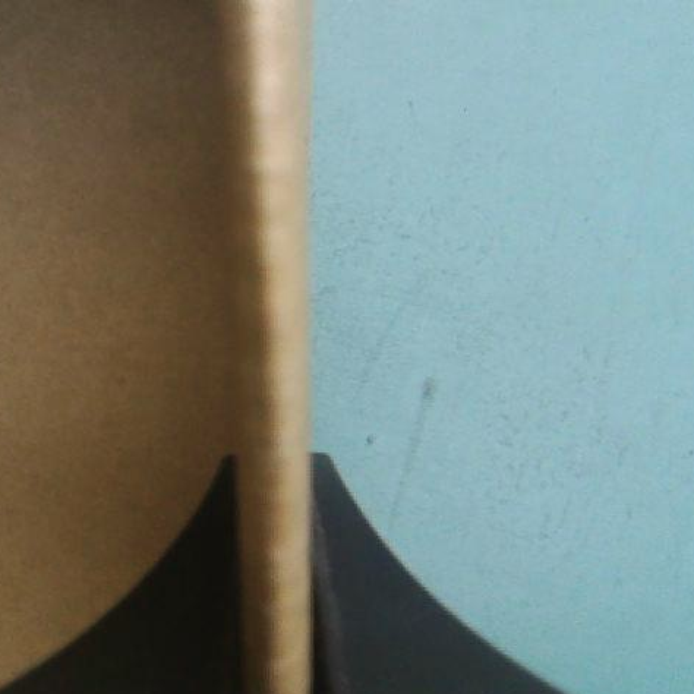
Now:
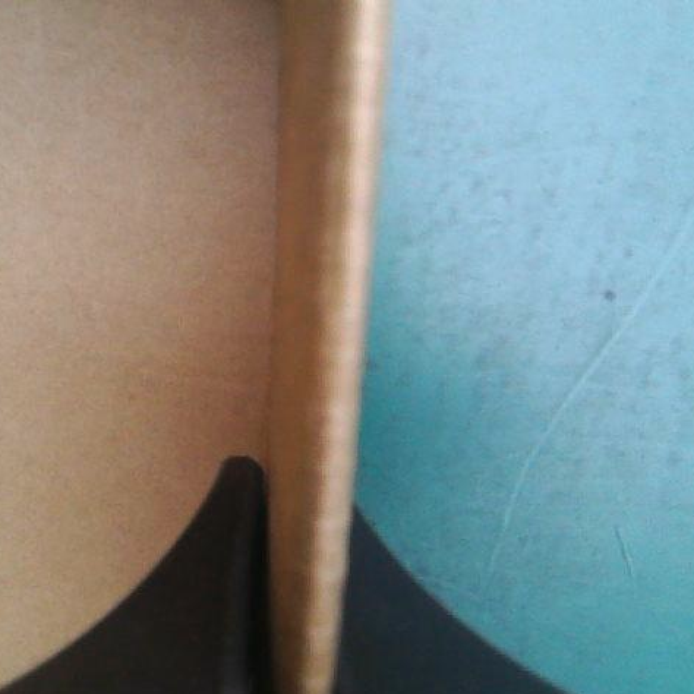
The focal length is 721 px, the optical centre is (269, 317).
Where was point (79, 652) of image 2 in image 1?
on the gripper
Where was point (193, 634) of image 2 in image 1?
on the gripper
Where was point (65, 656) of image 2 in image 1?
on the gripper
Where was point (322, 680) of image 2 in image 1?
on the gripper
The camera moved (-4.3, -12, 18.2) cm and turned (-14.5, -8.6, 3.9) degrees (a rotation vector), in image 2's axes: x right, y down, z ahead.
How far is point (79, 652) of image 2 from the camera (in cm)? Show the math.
Match in image 1: it moves with the camera, so can't triangulate
Depth by eye ~ 6.6 cm
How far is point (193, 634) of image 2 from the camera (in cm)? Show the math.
Match in image 1: it moves with the camera, so can't triangulate
Depth by eye ~ 7.0 cm
